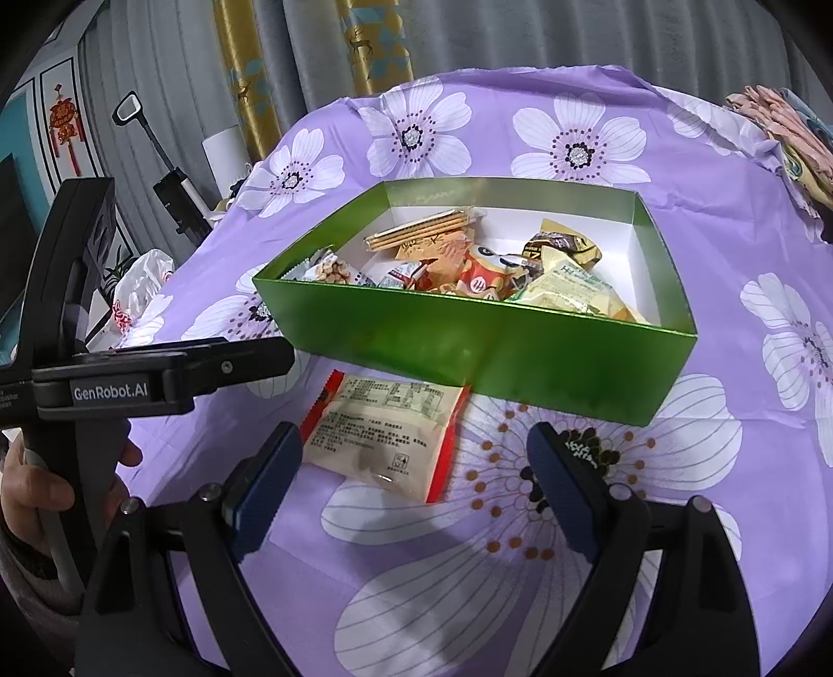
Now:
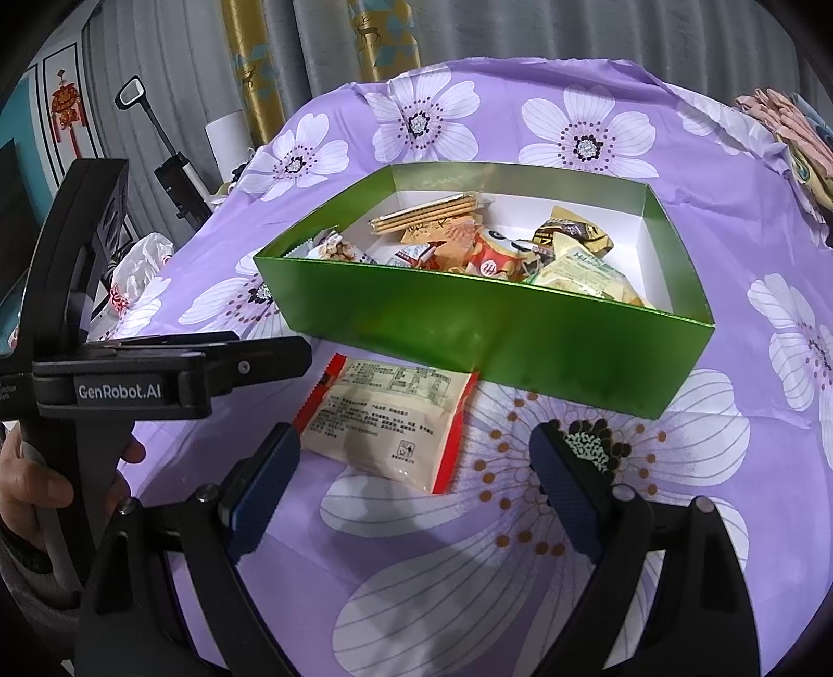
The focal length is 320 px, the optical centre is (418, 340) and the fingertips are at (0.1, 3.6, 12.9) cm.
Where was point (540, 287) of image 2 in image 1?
[524, 306]
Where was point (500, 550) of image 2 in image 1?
[490, 555]
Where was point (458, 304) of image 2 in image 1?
[447, 322]
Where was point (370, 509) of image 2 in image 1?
[367, 518]
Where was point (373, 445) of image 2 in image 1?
[370, 458]
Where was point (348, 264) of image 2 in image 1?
[342, 286]
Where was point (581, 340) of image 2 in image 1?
[567, 354]
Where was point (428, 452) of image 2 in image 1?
[422, 464]
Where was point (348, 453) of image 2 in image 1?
[346, 466]
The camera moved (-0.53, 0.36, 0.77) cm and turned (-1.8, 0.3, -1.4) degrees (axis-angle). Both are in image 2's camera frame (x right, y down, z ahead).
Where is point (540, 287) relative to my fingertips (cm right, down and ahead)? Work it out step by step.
Same point in image 1: (524, 306)
Lens distortion: too large to triangulate
Depth ≈ 12.0 cm
Right of the camera ≈ 4.9 cm
Down from the camera ≈ -2.1 cm
From the fingertips = (right, down, depth) − fingertips = (4.9, -2.1, 12.0) − (0.1, 3.6, 12.9) = (4.8, -5.7, -0.9) cm
Would closing now pinch that exact spot? no
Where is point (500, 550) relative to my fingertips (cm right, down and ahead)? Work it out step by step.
Same point in image 1: (490, 555)
Lens distortion: too large to triangulate
Depth ≈ 11.1 cm
Right of the camera ≈ 3.4 cm
Down from the camera ≈ 8.9 cm
From the fingertips = (right, down, depth) − fingertips = (3.4, 8.9, 11.1) − (0.1, 3.6, 12.9) = (3.3, 5.3, -1.8) cm
Would closing now pinch that exact spot? no
